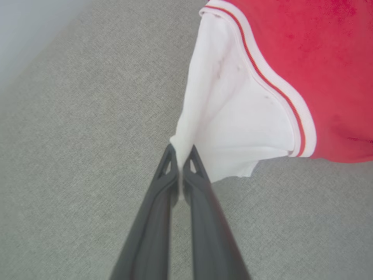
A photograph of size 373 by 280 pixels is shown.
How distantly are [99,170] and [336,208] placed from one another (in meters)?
0.258

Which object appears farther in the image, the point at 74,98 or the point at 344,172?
the point at 74,98

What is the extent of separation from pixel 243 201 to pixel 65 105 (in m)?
0.244

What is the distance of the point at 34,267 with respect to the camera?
21.8cm

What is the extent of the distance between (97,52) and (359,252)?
38.7 centimetres

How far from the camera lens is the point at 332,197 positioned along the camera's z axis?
19.0 centimetres

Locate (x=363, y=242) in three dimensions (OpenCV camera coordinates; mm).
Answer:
(186, 109, 188)

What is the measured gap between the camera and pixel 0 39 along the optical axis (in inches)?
13.38

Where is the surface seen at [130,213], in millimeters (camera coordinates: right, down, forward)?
(-60, 79, 208)

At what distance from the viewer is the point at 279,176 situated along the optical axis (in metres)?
0.195

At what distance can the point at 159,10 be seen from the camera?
0.243 m

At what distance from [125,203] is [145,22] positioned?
227mm

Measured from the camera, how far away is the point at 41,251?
8.62 inches

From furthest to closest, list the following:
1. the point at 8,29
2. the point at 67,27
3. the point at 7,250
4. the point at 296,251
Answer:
the point at 8,29 → the point at 67,27 → the point at 7,250 → the point at 296,251

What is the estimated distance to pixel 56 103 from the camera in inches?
9.77

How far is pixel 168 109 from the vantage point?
0.714ft

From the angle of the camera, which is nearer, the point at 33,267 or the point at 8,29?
the point at 33,267
